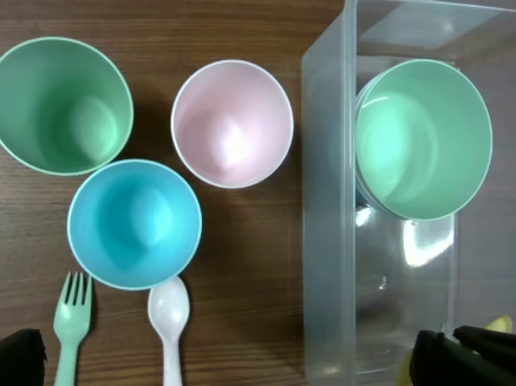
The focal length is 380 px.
Were the blue cup near (136, 217) and the pink cup near (233, 122) swapped, would the camera then see the pink cup near (233, 122) to the left or right of the blue cup near (136, 217)?

left

When the wrist drifts right in the image from above the green cup near (422, 118), is it going away from or toward the pink cup near (233, 122)?

away from

